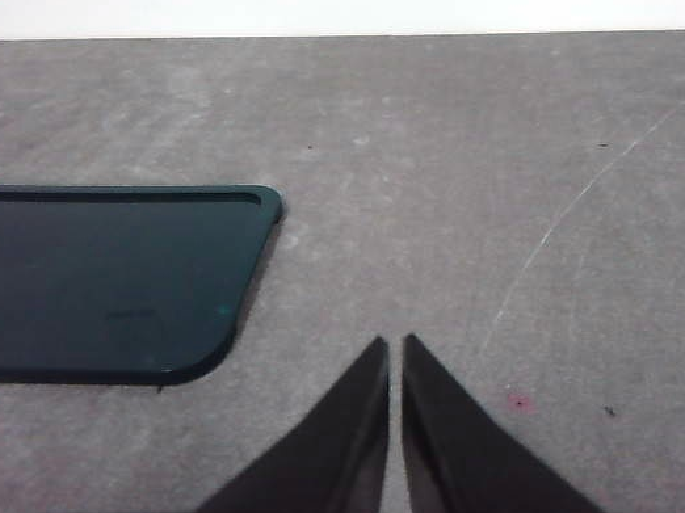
**Which way to the dark tray near x=108, y=281 from the tool tip, left or right?**
left

**After going 40cm forward, am I still short of the dark tray near x=108, y=281?**
no

